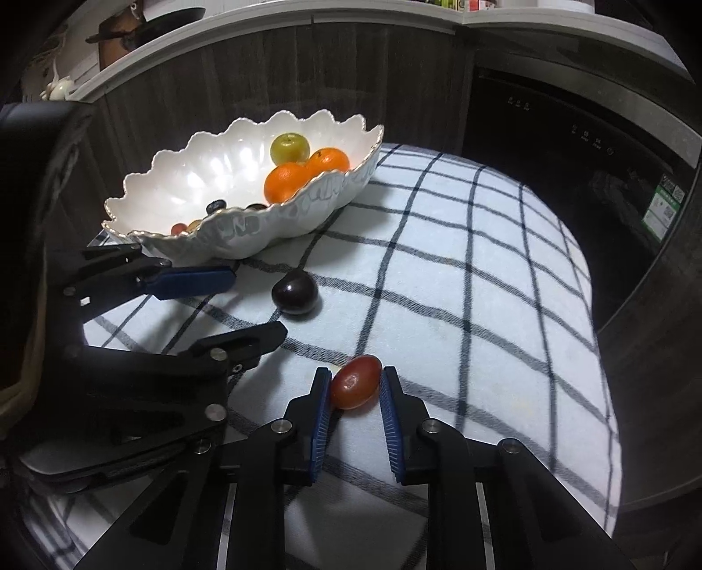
Prompt: Looking at this photo, is the point at (320, 408) farther from the camera than the red grape tomato at (356, 380)? Reply YES or NO.
Response: NO

Prompt: How much distance separates the camera from the point at (205, 212)? No need to be exact.
Response: 0.25 m

Prompt: Quick one: depth of the point at (476, 215)? No need to be exact.
Response: 0.23 m

Prompt: In three-dimensional space, how far apart are the red grape tomato at (356, 380) and the point at (440, 286)? No need to be exact.
Response: 0.10 m

Prompt: which is nearer, the point at (440, 286) or the point at (454, 413)
Response: the point at (454, 413)

Prompt: Find the distance between the point at (456, 443) and the camera. No need to be exact.
Response: 0.07 m

Prompt: What's the z-distance of the point at (212, 220) from the camera? No need to be exact.
Response: 0.12 m

